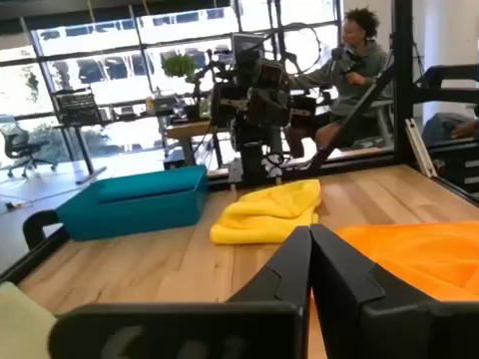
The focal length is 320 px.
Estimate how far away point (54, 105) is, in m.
3.807
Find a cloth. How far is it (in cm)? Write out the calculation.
Pixel: (259, 219)
Endpoints: (211, 231), (318, 204)
Size in the image = sqrt((318 - 211)^2 + (231 - 204)^2) = 110 px
True size ≈ 19.3 cm
Depth = focal length * true size / size in the image = 320 * 19.3 / 110 = 56.1 cm
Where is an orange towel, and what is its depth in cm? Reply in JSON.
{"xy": [461, 260], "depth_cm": 36.7}
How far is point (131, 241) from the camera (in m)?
0.566
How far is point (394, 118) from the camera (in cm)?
79.8
